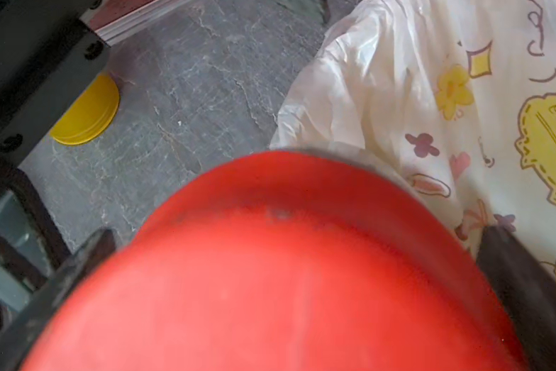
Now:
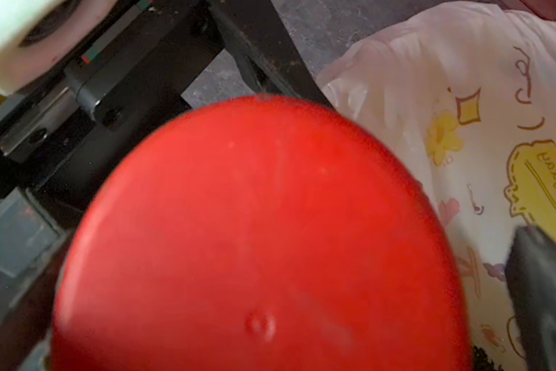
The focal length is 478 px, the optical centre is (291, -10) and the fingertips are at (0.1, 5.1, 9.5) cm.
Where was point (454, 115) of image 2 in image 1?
[465, 69]
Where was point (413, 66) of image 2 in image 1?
[422, 20]
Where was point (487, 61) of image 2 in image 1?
[499, 13]
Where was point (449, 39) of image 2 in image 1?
out of view
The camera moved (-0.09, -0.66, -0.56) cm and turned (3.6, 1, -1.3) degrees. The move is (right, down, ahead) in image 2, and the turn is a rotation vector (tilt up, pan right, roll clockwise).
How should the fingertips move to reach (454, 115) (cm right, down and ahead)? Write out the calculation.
In image 1: (465, 69)
Lens distortion: small, but non-square pixels can throw off triangulation
Depth ~ 29.2 cm
Right of the camera ~ 10.0 cm
Down from the camera ~ 7.2 cm
Offset = (right, down, depth) - fingertips = (10.0, 7.2, 29.2) - (0.1, 5.1, 9.5) = (9.9, 2.1, 19.7) cm
Between the fingers? no
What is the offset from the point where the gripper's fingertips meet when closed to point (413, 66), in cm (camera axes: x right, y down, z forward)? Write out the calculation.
In image 1: (422, 20)
Lens distortion: small, but non-square pixels can throw off triangulation
Depth ~ 28.3 cm
Right of the camera ~ 7.2 cm
Down from the camera ~ 4.2 cm
Offset = (right, down, depth) - fingertips = (7.2, 4.2, 28.3) - (0.1, 5.1, 9.5) = (7.1, -0.9, 18.8) cm
Between the fingers? no
